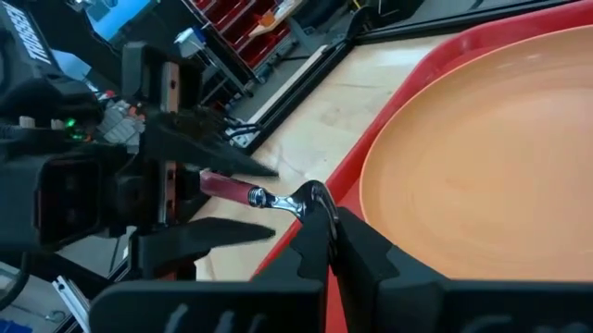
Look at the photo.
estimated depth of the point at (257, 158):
57.9 centimetres
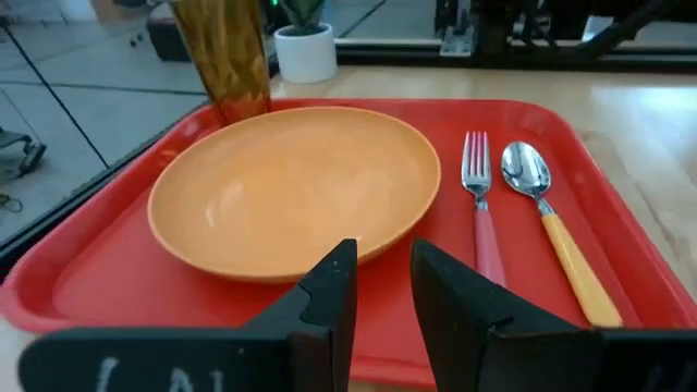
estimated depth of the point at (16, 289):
24.1 centimetres
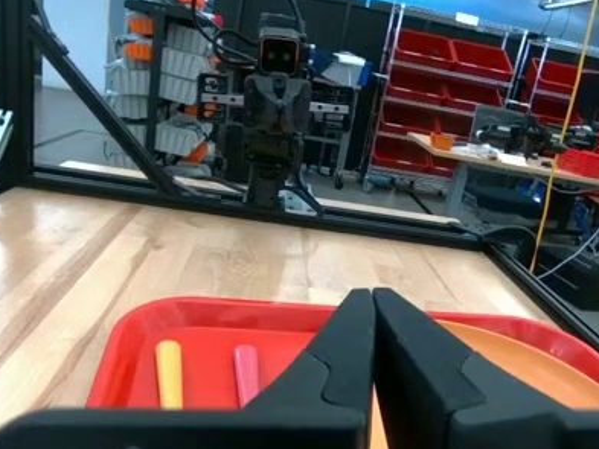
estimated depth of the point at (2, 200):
65.1 centimetres
